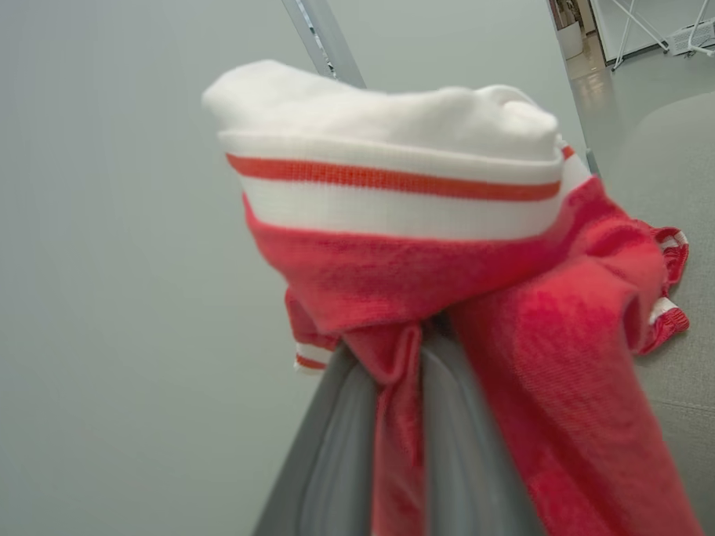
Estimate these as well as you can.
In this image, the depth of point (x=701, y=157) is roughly 667 millimetres.
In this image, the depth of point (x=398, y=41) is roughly 720 millimetres.
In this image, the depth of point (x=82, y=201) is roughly 407 millimetres.
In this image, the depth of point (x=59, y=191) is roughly 394 millimetres.
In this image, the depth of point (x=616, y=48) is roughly 3216 millimetres.
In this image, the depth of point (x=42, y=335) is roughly 390 millimetres.
